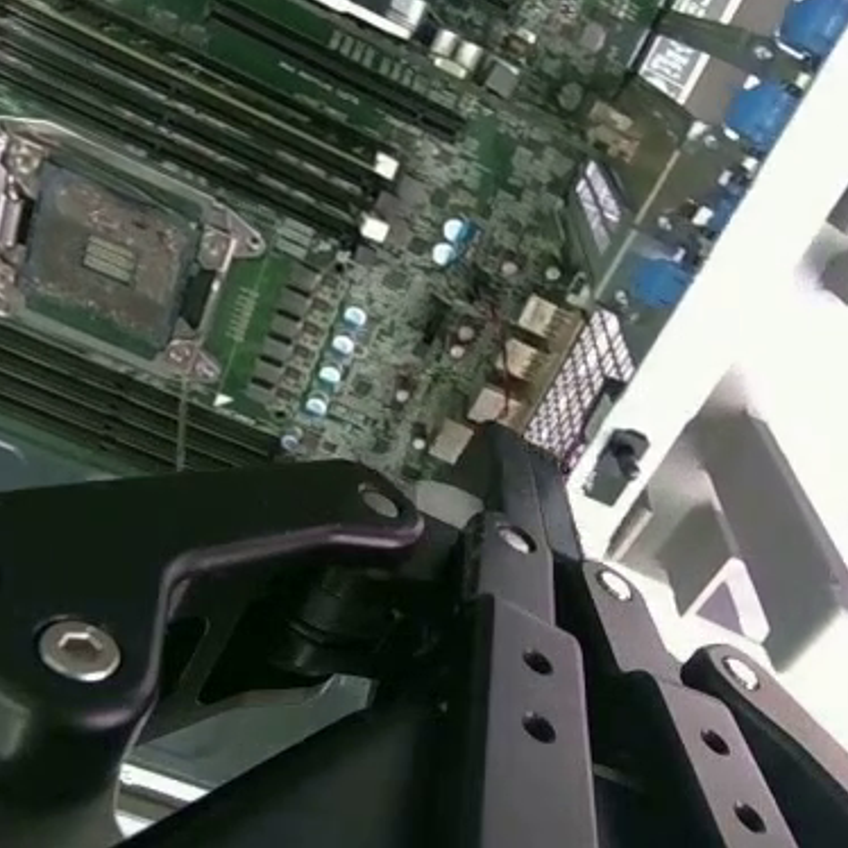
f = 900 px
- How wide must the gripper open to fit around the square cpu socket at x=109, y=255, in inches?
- approximately 2.3 in
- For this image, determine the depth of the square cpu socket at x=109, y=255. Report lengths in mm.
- approximately 334 mm
